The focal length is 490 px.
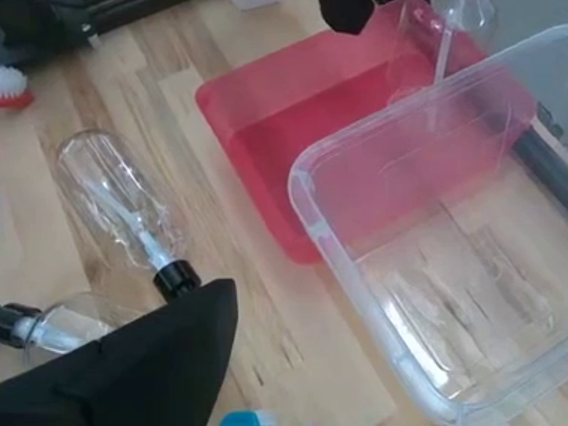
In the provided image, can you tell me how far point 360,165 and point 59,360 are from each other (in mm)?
273

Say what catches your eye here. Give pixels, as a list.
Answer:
- small clear bottle [447, 12]

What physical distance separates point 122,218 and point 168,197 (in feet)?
0.352

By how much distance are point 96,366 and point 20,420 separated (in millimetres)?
18

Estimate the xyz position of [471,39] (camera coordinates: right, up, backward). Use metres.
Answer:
(0.143, 0.133, -0.355)

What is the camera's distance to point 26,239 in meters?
0.490

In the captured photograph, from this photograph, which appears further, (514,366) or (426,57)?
(426,57)

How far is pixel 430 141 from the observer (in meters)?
0.362

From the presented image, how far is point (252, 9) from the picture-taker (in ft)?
1.976

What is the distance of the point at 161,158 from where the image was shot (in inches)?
20.17

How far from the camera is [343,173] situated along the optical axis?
1.061 feet

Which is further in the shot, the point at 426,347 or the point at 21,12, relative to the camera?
the point at 21,12

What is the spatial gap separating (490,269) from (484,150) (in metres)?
0.105

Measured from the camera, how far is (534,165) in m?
0.436

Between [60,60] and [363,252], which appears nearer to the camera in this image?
[363,252]

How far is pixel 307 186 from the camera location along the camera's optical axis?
0.292 metres

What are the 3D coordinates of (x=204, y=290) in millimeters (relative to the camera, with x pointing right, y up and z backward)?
(-16, -16, -102)

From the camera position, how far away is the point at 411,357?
0.256 m
